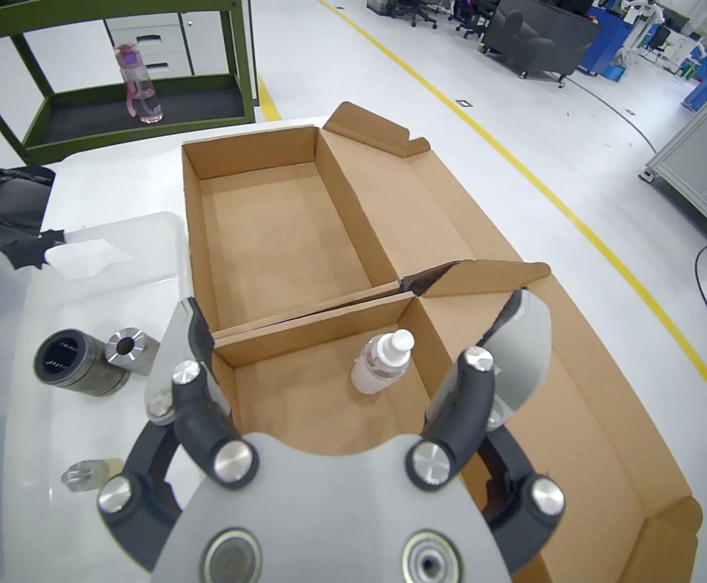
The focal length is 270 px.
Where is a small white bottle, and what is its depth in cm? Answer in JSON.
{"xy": [383, 361], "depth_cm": 20.2}
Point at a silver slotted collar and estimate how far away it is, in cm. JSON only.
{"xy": [128, 350], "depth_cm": 26.2}
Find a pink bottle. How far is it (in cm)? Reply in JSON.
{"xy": [140, 82], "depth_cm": 75.2}
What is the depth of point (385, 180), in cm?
43.0
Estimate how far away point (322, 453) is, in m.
0.262
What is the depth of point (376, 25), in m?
2.889
